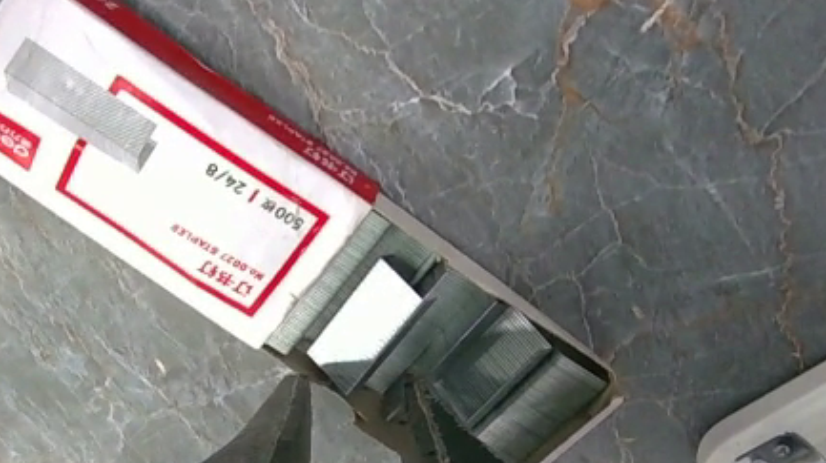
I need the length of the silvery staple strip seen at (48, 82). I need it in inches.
About 1.1 in
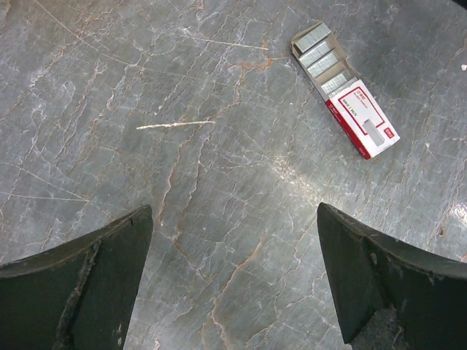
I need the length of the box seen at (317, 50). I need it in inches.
About 5.4 in
